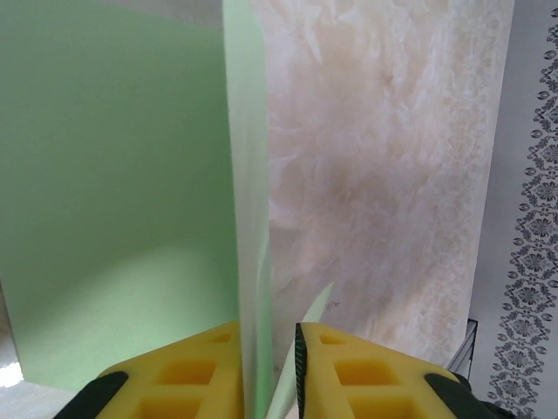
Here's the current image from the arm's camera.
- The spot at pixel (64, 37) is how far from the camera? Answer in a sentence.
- It's 0.089m away.
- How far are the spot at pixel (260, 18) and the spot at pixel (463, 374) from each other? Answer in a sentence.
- The distance is about 0.698m.
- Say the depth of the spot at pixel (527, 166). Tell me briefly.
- Approximately 0.555m.
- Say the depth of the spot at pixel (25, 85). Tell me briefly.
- Estimated at 0.085m.
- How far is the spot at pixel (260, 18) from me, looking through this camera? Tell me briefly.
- 0.138m.
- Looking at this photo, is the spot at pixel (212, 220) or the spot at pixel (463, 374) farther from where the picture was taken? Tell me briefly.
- The spot at pixel (463, 374).
